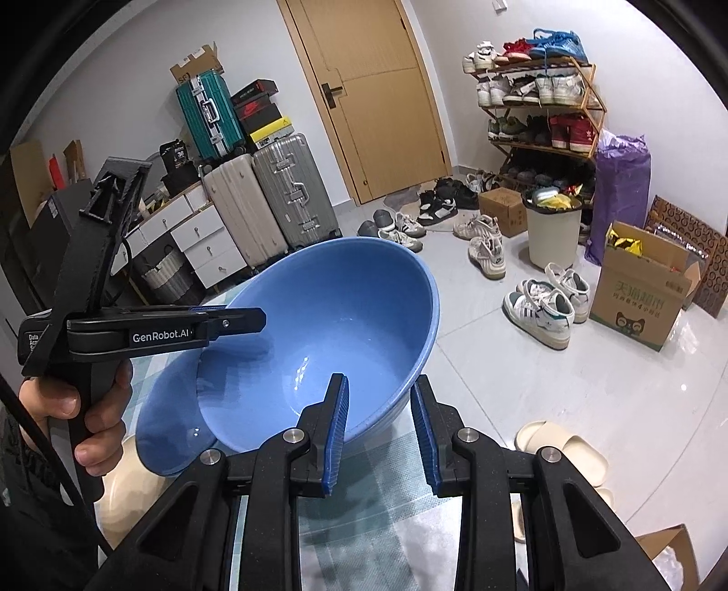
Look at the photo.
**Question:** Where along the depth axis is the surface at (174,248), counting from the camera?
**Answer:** 1.697 meters

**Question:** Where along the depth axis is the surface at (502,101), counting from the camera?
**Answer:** 1.055 meters

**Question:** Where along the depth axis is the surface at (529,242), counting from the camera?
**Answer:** 1.114 meters

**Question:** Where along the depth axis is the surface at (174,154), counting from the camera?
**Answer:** 1.268 meters

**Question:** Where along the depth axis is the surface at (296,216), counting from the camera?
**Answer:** 1.780 meters

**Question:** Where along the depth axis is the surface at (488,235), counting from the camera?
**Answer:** 1.297 meters

